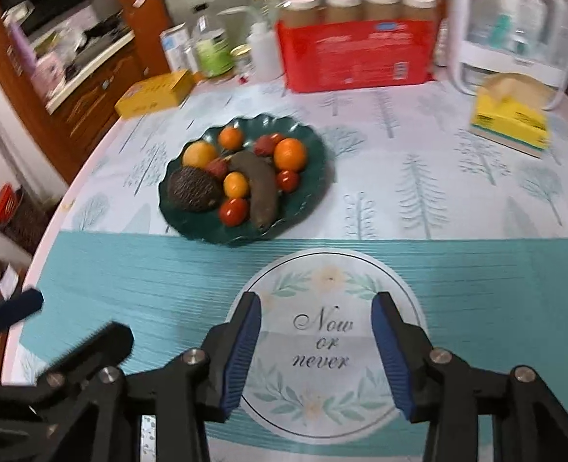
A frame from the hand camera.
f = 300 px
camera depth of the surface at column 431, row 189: 0.342 m
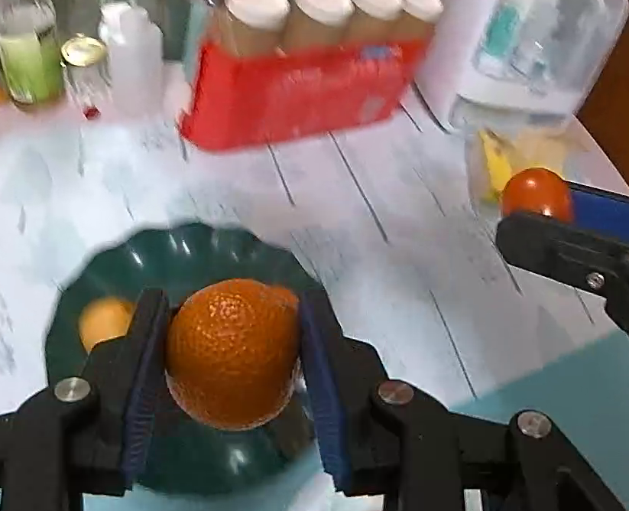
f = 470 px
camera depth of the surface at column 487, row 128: 0.608 m
